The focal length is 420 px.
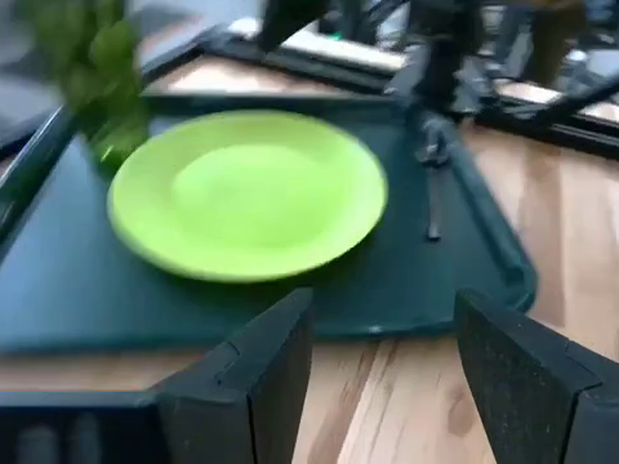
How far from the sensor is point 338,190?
0.416 metres

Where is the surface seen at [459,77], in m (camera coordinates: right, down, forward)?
(0.199, -0.204, 0.534)

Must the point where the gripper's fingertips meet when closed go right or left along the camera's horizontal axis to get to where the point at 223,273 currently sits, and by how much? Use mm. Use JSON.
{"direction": "left", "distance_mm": 85}

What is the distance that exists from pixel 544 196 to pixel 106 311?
1.416 ft

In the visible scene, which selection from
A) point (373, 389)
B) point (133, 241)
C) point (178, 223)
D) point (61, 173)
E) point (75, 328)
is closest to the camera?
point (373, 389)

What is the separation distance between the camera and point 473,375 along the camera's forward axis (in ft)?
0.294

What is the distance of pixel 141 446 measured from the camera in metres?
0.037

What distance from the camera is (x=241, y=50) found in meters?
0.651

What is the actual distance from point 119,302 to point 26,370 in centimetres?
6.7

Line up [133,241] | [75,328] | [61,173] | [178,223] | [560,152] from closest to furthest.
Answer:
1. [75,328]
2. [133,241]
3. [178,223]
4. [61,173]
5. [560,152]

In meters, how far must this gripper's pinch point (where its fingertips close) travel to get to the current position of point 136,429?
0.080

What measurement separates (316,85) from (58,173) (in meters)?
0.344

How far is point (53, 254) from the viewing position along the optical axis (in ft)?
1.160

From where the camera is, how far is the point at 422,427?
0.836 feet

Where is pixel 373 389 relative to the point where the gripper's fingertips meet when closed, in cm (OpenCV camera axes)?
(2.2, 8.5, 16.5)

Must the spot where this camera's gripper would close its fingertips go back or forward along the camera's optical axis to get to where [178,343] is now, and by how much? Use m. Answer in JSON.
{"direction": "forward", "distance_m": 0.182}

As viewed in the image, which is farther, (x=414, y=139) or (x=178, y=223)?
(x=414, y=139)

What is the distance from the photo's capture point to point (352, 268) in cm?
35.0

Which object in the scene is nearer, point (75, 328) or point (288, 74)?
point (75, 328)

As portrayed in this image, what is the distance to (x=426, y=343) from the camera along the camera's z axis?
299mm

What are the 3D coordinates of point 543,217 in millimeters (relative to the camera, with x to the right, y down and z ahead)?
(243, -16, 410)

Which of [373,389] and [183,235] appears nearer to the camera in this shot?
[373,389]

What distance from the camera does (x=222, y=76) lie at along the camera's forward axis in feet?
2.016

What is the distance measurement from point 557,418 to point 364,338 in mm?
230

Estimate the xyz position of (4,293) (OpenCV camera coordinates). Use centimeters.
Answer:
(-22.0, 4.5, 32.4)

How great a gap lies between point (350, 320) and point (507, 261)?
14.9 cm

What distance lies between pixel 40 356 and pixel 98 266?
80 millimetres
